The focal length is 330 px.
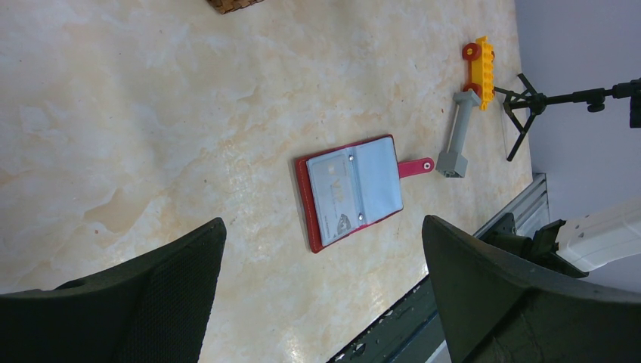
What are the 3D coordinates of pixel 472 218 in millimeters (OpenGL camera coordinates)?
(259, -65, -577)

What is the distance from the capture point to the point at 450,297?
0.115 metres

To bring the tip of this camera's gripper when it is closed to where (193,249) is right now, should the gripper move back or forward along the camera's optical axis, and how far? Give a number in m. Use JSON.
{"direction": "back", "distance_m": 0.038}

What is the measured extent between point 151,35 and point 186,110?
2.39 inches

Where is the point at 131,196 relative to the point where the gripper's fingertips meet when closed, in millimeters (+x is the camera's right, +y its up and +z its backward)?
(-148, 8, -99)

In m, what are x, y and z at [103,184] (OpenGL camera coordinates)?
(-0.162, -0.002, -0.237)

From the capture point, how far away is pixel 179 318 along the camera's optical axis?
101mm

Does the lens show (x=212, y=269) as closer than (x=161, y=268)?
No

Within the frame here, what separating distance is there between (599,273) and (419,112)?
706mm

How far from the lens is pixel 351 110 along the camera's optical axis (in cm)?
38.9

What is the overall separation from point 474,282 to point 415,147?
1.277ft

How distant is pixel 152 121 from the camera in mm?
256

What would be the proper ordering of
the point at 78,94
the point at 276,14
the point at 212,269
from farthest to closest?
the point at 276,14 > the point at 78,94 > the point at 212,269

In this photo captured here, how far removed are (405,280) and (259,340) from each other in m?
0.229

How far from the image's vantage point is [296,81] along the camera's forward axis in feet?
1.112

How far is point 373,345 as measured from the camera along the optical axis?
0.423m

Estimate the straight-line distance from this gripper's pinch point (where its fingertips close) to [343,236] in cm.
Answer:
23.2

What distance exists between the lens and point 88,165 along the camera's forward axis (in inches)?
9.09

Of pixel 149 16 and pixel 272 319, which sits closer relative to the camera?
pixel 149 16

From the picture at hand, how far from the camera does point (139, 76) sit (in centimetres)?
24.9

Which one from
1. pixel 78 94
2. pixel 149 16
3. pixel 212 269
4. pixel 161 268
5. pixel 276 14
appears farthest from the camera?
pixel 276 14

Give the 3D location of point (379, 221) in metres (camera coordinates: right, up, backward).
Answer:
(0.068, -0.050, -0.416)

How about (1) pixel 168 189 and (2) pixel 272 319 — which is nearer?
(1) pixel 168 189

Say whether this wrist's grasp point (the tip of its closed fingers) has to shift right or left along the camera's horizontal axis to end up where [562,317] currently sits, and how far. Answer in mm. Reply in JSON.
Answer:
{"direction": "right", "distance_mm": 45}

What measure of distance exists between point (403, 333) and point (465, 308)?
15.85 inches

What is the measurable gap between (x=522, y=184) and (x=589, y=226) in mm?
284

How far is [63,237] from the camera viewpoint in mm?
223
